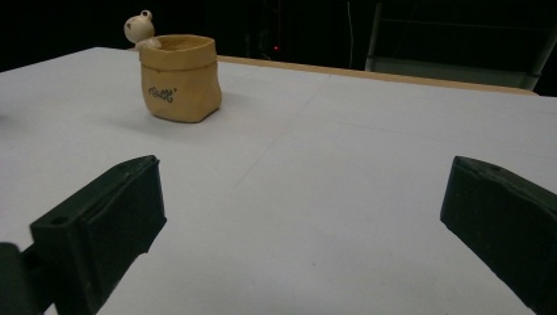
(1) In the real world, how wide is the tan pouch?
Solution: 7.7cm
